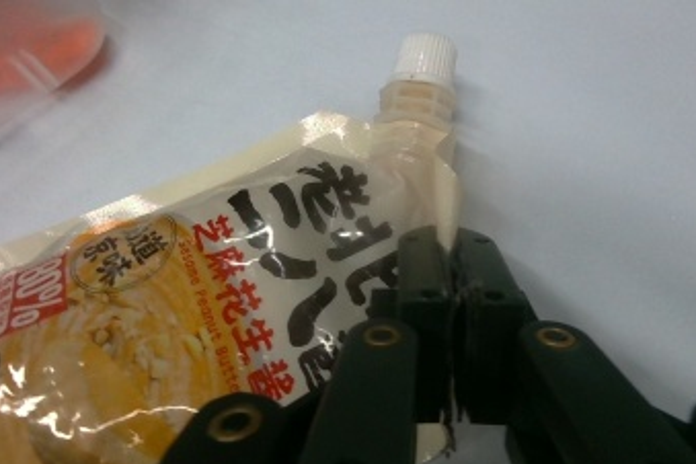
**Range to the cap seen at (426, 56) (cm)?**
12

